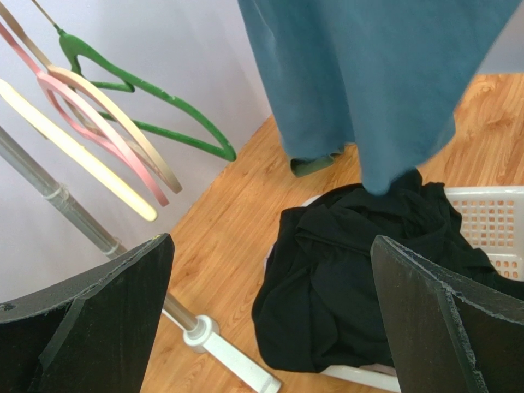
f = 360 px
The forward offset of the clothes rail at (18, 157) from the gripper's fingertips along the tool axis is 18.4cm.
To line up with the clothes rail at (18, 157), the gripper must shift left.
